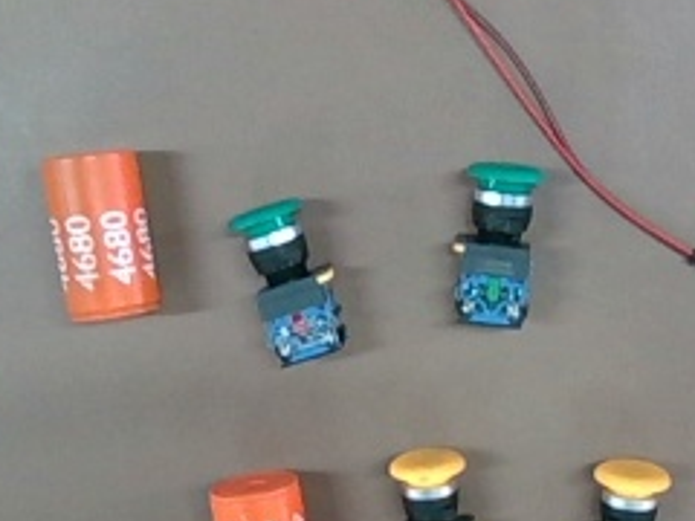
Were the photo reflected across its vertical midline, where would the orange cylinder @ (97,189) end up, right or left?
right
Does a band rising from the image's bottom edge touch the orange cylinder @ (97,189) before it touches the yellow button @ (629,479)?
no
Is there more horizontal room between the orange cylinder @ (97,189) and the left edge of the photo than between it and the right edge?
no
